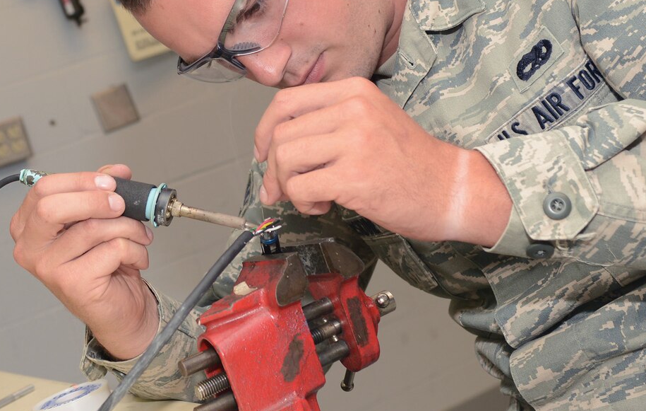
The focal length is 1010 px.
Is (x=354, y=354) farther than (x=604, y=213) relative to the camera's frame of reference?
Yes

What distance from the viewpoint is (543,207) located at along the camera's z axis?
0.86 meters

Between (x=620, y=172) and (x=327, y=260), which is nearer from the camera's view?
(x=620, y=172)

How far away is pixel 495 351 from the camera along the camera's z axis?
4.00ft

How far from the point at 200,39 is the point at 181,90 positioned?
5.07 ft

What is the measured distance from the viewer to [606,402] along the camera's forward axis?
1088 mm

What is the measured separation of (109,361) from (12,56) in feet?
4.98

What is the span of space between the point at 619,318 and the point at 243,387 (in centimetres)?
39

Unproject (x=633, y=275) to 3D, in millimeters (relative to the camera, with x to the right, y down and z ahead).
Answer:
(320, 71, 1070)

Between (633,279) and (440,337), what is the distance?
78.4 inches

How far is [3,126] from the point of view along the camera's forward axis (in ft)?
8.17

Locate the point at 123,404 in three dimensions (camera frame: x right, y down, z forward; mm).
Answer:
(-254, 252, 1291)

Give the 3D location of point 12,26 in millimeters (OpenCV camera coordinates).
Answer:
(-804, -461, 2539)

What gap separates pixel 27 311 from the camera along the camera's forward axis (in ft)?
8.27

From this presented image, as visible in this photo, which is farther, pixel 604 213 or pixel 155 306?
pixel 155 306

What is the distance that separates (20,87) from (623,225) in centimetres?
198

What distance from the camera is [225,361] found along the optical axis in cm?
98

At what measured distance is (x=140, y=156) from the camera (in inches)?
106

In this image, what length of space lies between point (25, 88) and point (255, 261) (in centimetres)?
162

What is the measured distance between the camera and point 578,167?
0.87 m

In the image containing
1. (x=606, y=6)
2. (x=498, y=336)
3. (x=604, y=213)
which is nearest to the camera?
(x=604, y=213)

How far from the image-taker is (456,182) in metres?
0.88

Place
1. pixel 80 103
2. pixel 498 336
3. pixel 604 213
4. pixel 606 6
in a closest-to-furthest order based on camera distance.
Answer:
pixel 604 213
pixel 606 6
pixel 498 336
pixel 80 103
